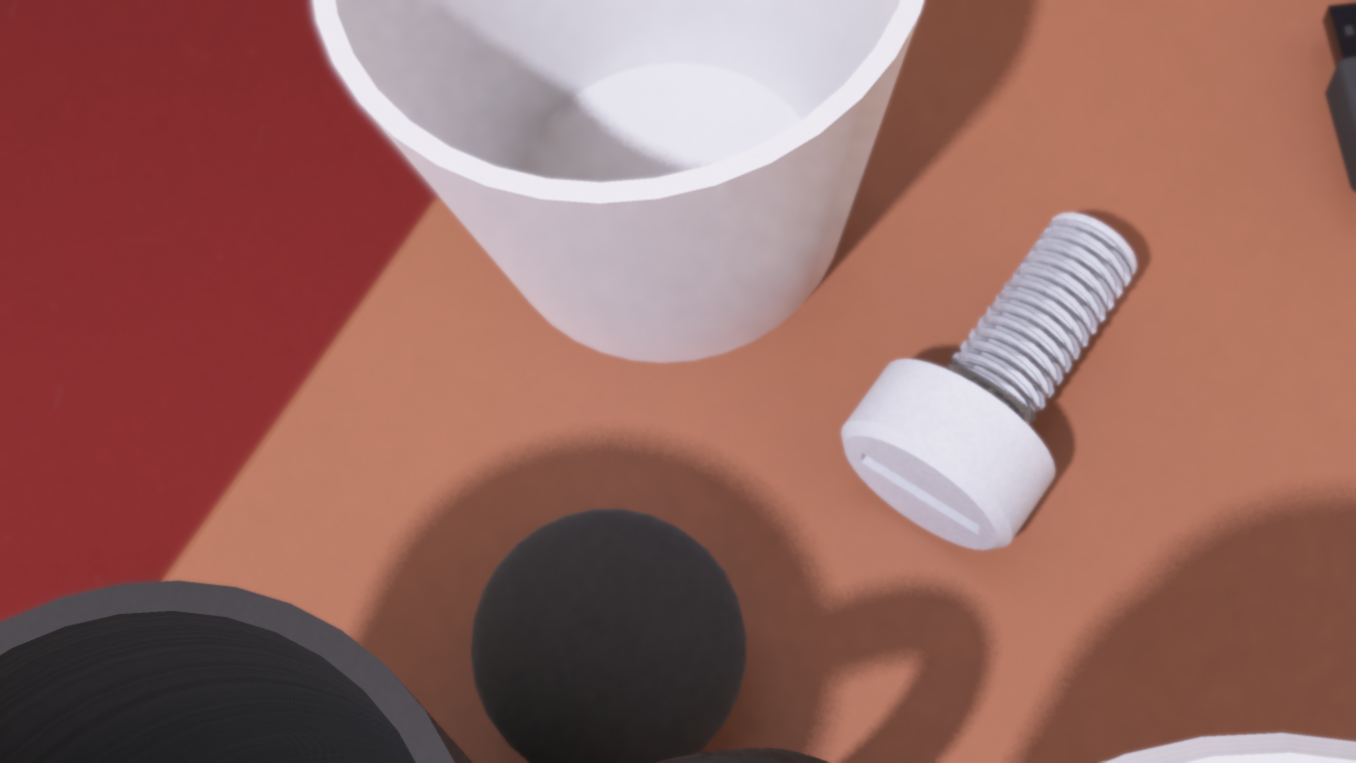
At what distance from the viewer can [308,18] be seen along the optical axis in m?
1.38

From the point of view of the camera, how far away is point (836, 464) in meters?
0.29

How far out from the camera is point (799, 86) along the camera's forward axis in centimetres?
30.8

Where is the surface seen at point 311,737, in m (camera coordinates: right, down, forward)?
(-0.044, 0.043, 0.218)

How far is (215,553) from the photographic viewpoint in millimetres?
294

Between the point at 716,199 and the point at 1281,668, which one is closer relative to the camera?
the point at 716,199

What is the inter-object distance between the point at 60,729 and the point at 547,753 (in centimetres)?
7.7

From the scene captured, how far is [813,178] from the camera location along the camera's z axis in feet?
0.80

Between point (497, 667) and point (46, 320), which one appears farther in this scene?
point (46, 320)

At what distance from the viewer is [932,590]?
0.28 meters

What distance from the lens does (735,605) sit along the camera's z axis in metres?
0.26

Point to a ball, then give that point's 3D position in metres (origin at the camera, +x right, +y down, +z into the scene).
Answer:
[608,642], at (-0.009, 0.035, 0.242)

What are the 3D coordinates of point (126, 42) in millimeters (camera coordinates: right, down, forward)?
(-422, -260, 1382)

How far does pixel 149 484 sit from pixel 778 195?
41.74 inches

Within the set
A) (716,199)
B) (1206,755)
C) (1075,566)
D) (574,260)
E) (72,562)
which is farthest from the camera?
(72,562)

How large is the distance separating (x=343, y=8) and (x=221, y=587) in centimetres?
10.3

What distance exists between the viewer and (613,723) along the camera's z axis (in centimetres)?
24.3
